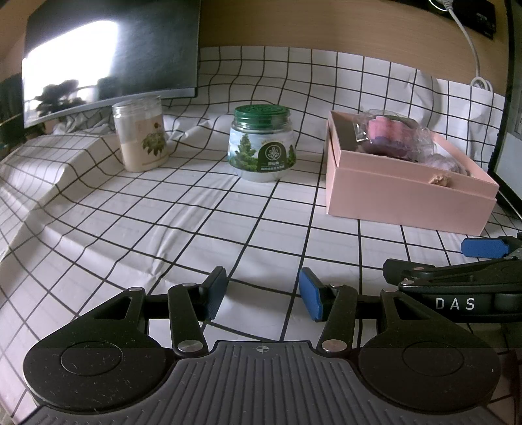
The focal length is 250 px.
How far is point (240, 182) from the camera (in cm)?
28.7
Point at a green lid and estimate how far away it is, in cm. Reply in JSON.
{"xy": [262, 115], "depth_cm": 24.6}
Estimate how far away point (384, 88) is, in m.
0.34
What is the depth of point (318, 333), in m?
0.14
